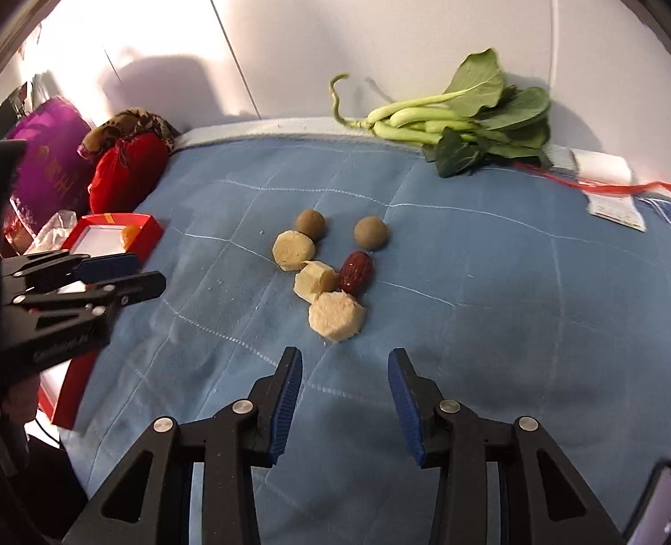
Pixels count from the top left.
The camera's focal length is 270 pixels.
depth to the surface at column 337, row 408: 0.135 metres.
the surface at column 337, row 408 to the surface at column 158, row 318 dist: 0.176 metres.
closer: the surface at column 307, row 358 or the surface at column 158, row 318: The surface at column 307, row 358.
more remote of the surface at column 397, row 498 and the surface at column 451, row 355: The surface at column 451, row 355.
